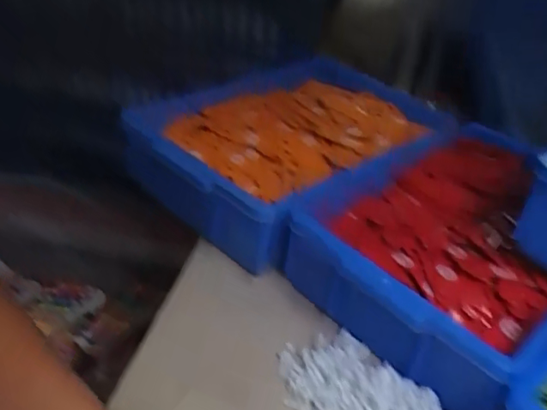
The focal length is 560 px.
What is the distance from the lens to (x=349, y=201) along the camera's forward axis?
1.910 ft

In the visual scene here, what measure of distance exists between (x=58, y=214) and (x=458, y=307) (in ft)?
2.967

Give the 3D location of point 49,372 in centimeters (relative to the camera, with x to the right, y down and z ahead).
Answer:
(-14.1, 10.6, 35.0)

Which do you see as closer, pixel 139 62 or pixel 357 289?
pixel 357 289

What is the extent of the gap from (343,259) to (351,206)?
0.113 meters

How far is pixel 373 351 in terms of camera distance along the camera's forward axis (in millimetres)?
516

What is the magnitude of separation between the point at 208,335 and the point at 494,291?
0.266 metres

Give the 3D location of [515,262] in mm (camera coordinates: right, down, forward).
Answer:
(228, 54, 523)

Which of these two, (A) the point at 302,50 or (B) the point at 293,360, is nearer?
(B) the point at 293,360

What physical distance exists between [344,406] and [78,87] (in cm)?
89.2

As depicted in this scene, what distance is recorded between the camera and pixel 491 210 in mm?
587

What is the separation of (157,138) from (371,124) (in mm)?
258

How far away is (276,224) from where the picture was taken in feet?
1.707

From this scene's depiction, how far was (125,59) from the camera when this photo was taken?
107.9cm

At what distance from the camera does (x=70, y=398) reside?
0.336 metres

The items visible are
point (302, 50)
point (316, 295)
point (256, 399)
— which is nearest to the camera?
point (256, 399)

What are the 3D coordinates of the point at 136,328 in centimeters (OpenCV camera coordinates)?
(-28.1, 25.3, 113.6)

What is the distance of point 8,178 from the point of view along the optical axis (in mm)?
1169

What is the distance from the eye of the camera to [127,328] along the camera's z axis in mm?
1133

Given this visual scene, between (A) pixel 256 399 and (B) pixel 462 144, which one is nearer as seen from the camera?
(A) pixel 256 399

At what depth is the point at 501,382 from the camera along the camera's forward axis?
1.350 feet

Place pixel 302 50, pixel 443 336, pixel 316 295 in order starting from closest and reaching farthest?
pixel 443 336 < pixel 316 295 < pixel 302 50

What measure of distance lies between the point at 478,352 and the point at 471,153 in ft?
0.990
